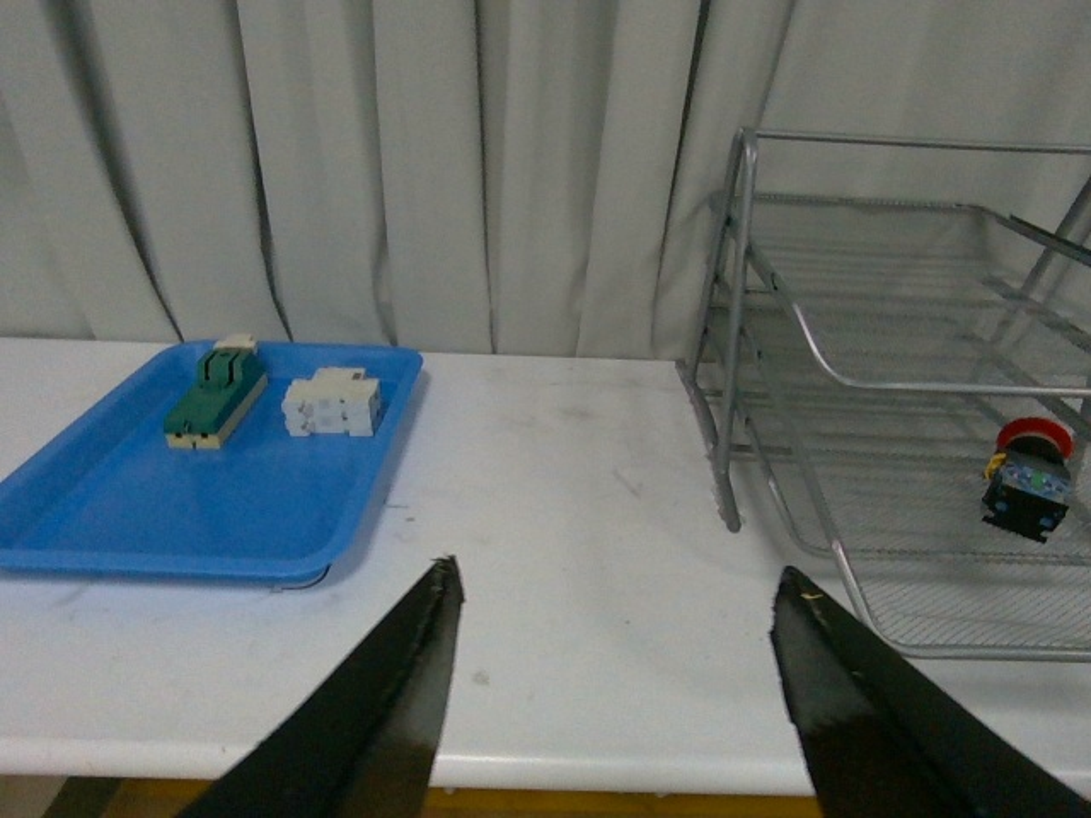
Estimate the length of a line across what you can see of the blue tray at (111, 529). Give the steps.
Real size: about 26.7 cm
Opposite edges: (41, 450), (380, 468)
Apparent size = sqrt((380 - 41)^2 + (468 - 450)^2) = 339 px
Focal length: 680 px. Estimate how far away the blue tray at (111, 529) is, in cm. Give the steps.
Distance = focal length * real size / apparent size = 680 * 26.7 / 339 = 53.6 cm
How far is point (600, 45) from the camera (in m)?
0.567
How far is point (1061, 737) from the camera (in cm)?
37.1
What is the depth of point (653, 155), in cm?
60.8
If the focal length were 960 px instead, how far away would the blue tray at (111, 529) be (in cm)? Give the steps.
Distance = focal length * real size / apparent size = 960 * 26.7 / 339 = 75.6 cm
